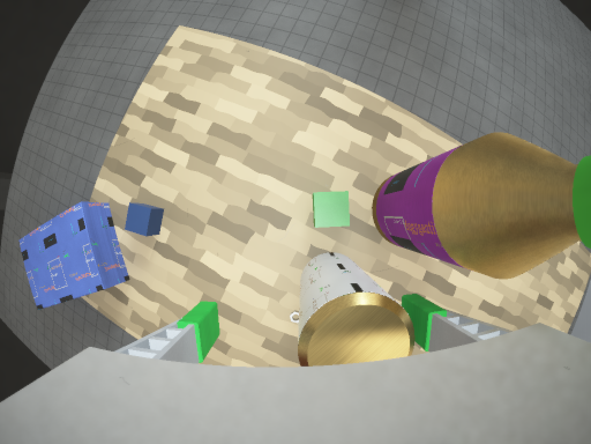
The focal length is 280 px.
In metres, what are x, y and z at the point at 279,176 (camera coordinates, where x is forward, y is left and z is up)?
(0.239, 0.014, 0.040)

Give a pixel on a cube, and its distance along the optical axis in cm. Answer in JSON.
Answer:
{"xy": [330, 208], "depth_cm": 21.2}

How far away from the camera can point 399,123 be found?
0.772 ft

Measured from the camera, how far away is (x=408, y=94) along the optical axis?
23.5cm

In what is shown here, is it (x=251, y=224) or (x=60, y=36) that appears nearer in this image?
(x=251, y=224)

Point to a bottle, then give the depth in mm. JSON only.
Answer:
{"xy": [488, 206], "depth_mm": 85}

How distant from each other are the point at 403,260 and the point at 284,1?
0.294 meters

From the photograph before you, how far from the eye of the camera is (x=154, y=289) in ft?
0.805

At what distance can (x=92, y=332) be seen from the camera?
25.0cm

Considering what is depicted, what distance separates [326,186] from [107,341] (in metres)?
0.295

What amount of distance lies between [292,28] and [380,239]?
22.6cm

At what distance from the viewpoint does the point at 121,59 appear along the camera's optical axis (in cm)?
24.1

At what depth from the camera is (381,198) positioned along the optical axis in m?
0.210

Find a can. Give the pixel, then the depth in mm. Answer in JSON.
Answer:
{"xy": [348, 316], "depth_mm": 106}

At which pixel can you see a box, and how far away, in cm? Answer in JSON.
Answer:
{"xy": [73, 254], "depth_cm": 20.1}

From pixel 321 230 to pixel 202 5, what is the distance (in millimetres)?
284

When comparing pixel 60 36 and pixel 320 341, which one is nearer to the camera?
pixel 320 341

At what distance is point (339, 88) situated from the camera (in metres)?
0.236

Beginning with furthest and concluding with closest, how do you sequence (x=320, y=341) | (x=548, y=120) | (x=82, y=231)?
(x=548, y=120) → (x=82, y=231) → (x=320, y=341)

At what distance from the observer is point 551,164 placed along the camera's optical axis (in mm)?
65

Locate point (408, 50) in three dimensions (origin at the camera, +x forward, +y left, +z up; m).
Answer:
(0.233, -0.116, 0.177)
